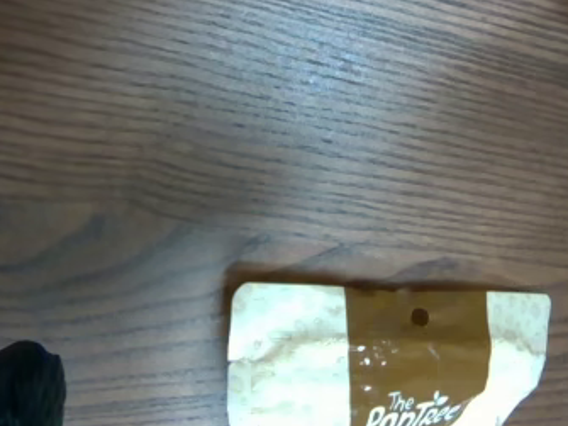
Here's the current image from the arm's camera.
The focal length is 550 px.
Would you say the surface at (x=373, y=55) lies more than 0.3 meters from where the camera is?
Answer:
nope
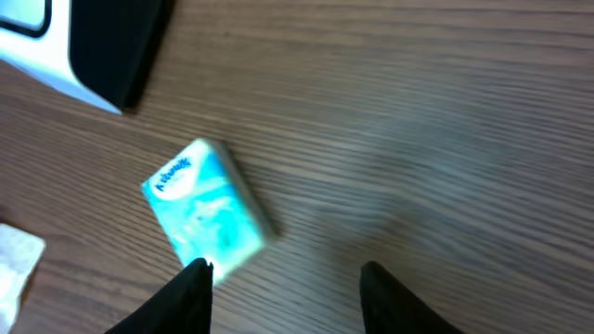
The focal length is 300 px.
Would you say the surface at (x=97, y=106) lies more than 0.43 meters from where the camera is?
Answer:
nope
